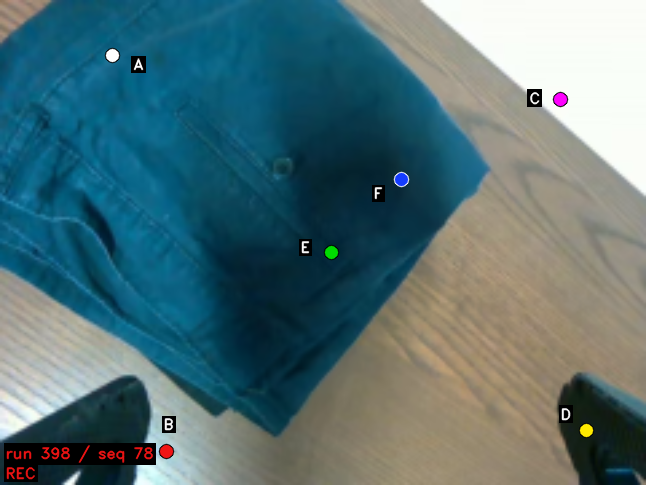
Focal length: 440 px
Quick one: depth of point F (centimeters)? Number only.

27.4

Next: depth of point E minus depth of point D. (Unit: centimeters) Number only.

19.0

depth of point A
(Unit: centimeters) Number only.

25.6

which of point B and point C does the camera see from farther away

point C

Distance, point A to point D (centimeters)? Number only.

28.2

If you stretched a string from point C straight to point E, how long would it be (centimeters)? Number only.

37.3

